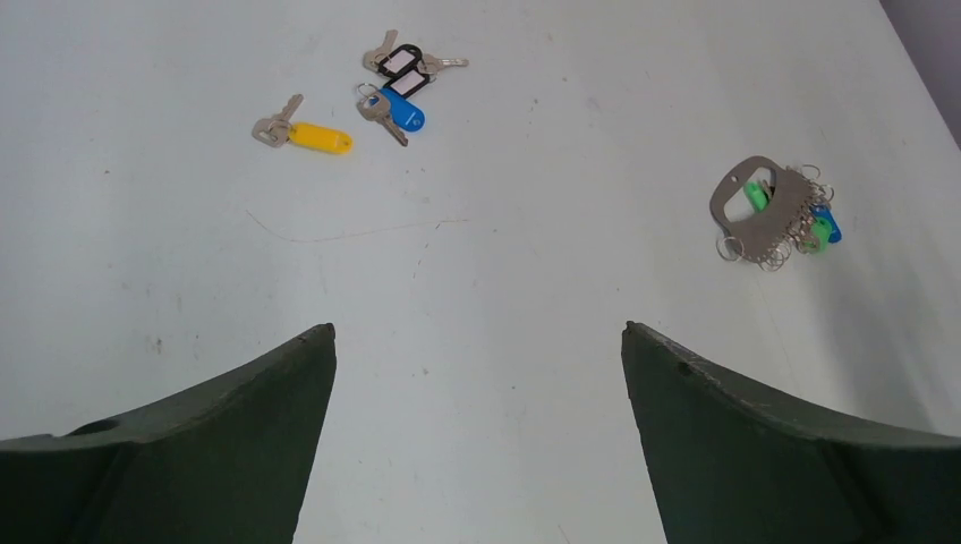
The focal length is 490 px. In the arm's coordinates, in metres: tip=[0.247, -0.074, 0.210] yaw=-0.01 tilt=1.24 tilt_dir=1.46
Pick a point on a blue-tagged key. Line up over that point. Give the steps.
Blue-tagged key: pixel (405, 112)
Where the gripper would land: (397, 400)
Gap right in the picture ≈ -0.009 m
Gap up in the picture ≈ 0.233 m
Picture right, in the arm's axes = (cos(yaw), sin(yaw)) = (cos(-0.01), sin(-0.01)) = (1.000, -0.010)
Picture up, in the arm's axes = (-sin(yaw), cos(yaw)) = (0.010, 1.000)
Move = gap right × picture right + gap up × picture up = -0.009 × (1.000, -0.010) + 0.233 × (0.010, 1.000) = (-0.007, 0.233) m
Goal = tip + move = (0.247, -0.074) + (-0.007, 0.233) = (0.240, 0.159) m
Distance to move = √((-0.007)² + 0.233²) = 0.233 m
Already lined up (within 0.02 m)? 0.233 ≥ 0.02, so no
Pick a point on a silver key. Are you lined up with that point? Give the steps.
Silver key: pixel (375, 104)
Where the gripper would land: (397, 400)
Gap right in the picture ≈ -0.033 m
Gap up in the picture ≈ 0.238 m
Picture right, in the arm's axes = (cos(yaw), sin(yaw)) = (cos(-0.01), sin(-0.01)) = (1.000, -0.010)
Picture up, in the arm's axes = (-sin(yaw), cos(yaw)) = (0.010, 1.000)
Move = gap right × picture right + gap up × picture up = -0.033 × (1.000, -0.010) + 0.238 × (0.010, 1.000) = (-0.031, 0.238) m
Goal = tip + move = (0.247, -0.074) + (-0.031, 0.238) = (0.216, 0.164) m
Distance to move = √((-0.031)² + 0.238²) = 0.240 m
Lined up (within 0.02 m)? 0.240 ≥ 0.02, so no
